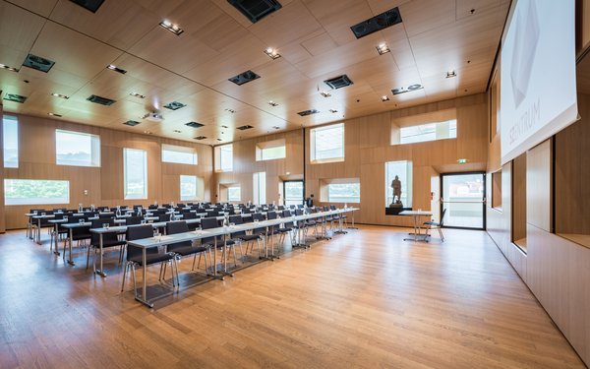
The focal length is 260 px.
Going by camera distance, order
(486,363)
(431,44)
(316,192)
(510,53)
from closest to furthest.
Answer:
(486,363)
(510,53)
(431,44)
(316,192)

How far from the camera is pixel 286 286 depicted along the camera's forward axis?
4.06 meters

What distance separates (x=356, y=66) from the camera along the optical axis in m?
6.98

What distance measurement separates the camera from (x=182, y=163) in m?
16.5

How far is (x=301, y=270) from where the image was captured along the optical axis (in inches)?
194

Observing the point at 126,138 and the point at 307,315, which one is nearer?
the point at 307,315

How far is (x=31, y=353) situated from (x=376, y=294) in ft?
12.7

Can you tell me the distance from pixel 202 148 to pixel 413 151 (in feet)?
43.9

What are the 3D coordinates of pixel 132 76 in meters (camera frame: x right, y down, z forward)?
(-4.66, -3.10, 7.30)

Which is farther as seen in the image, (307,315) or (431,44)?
(431,44)

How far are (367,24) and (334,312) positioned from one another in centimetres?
537

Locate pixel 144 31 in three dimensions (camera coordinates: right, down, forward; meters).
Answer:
(-3.13, -3.16, 5.30)

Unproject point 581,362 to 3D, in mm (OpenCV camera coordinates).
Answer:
(2528, 1570, 2250)

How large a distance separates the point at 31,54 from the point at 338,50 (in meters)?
7.37

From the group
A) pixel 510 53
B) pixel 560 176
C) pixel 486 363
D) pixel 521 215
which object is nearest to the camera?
pixel 486 363

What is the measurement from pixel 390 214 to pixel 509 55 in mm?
7735

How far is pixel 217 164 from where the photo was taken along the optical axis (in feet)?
59.3

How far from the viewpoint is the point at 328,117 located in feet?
39.5

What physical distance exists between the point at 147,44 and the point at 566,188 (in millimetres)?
7784

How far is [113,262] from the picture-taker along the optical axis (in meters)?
5.60

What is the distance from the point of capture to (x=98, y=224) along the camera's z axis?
5.55m

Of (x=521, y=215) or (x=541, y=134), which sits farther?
(x=521, y=215)

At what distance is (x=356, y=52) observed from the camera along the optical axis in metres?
6.25
